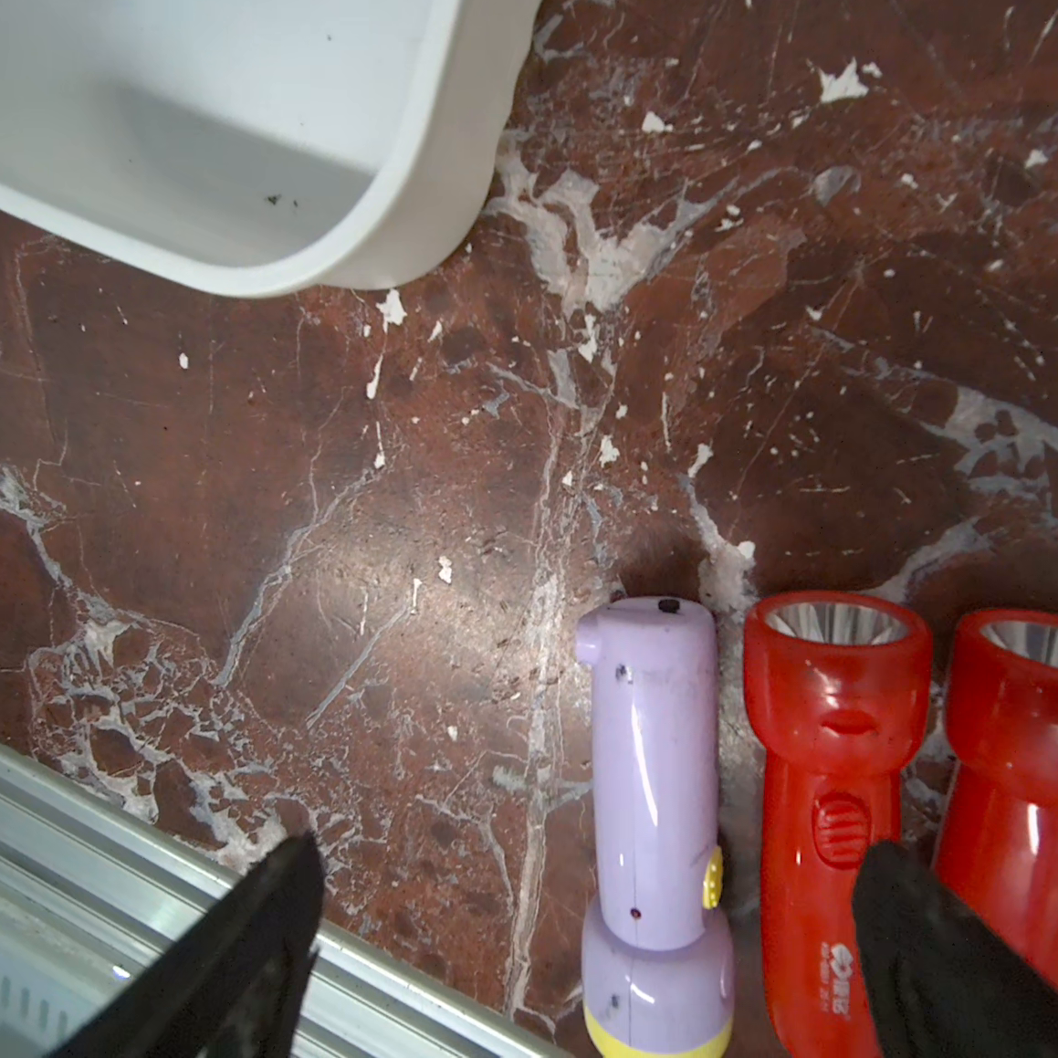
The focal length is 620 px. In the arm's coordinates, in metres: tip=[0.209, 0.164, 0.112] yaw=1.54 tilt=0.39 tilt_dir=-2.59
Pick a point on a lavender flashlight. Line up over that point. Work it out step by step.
Lavender flashlight: pixel (660, 964)
Spot straight below the gripper: (645, 674)
Error right in the image ≈ 0.005 m
Error up in the image ≈ -0.079 m
Image right, in the arm's axes = (cos(yaw), sin(yaw)) = (cos(1.54), sin(1.54)) = (0.031, 1.000)
Image up, in the arm's axes = (-sin(yaw), cos(yaw)) = (-1.000, 0.031)
Move = error right · image right + error up · image up = 0.005 · (0.031, 1.000) + (-0.079) · (-1.000, 0.031) = (0.079, 0.003) m
Goal = tip + move = (0.209, 0.164) + (0.079, 0.003) = (0.288, 0.167) m
Length of the move = √(0.079² + 0.003²) = 0.079 m
Lined up already (within 0.02 m)? 0.079 ≥ 0.02, so no
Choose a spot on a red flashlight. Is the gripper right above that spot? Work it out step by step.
Red flashlight: pixel (836, 653)
Spot straight below the gripper: (645, 674)
Error right in the image ≈ 0.046 m
Error up in the image ≈ 0.012 m
Image right, in the arm's axes = (cos(yaw), sin(yaw)) = (cos(1.54), sin(1.54)) = (0.031, 1.000)
Image up, in the arm's axes = (-sin(yaw), cos(yaw)) = (-1.000, 0.031)
Move = error right · image right + error up · image up = 0.046 · (0.031, 1.000) + 0.012 · (-1.000, 0.031) = (-0.011, 0.046) m
Goal = tip + move = (0.209, 0.164) + (-0.011, 0.046) = (0.198, 0.210) m
Length of the move = √((-0.011)² + 0.046²) = 0.047 m
Lined up (within 0.02 m)? 0.047 ≥ 0.02, so no
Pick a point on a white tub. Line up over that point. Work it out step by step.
White tub: pixel (246, 124)
Spot straight below the gripper: (645, 674)
Error right in the image ≈ -0.136 m
Error up in the image ≈ 0.151 m
Image right, in the arm's axes = (cos(yaw), sin(yaw)) = (cos(1.54), sin(1.54)) = (0.031, 1.000)
Image up, in the arm's axes = (-sin(yaw), cos(yaw)) = (-1.000, 0.031)
Move = error right · image right + error up · image up = -0.136 · (0.031, 1.000) + 0.151 · (-1.000, 0.031) = (-0.155, -0.131) m
Goal = tip + move = (0.209, 0.164) + (-0.155, -0.131) = (0.054, 0.033) m
Length of the move = √((-0.155)² + (-0.131)²) = 0.203 m
Lined up already (within 0.02 m)? 0.203 ≥ 0.02, so no
